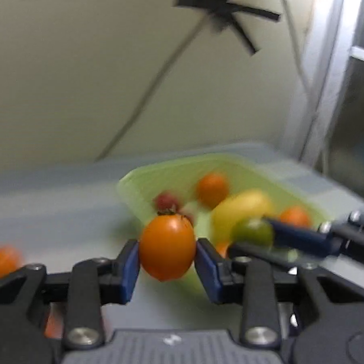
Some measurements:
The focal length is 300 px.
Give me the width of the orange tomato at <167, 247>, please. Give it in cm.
I'd put it at 2.7 cm.
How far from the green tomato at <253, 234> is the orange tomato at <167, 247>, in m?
That's roughly 0.072 m.
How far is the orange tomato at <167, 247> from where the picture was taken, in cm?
It's 13.6 cm away.
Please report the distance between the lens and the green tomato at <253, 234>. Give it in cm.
About 18.4 cm from the camera.
